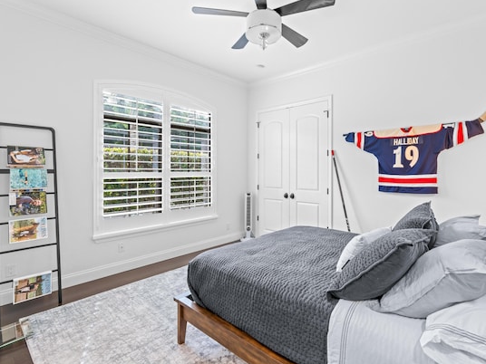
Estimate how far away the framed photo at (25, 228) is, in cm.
260.2
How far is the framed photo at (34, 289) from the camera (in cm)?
254.7
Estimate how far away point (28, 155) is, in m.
2.627
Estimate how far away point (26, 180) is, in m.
2.605
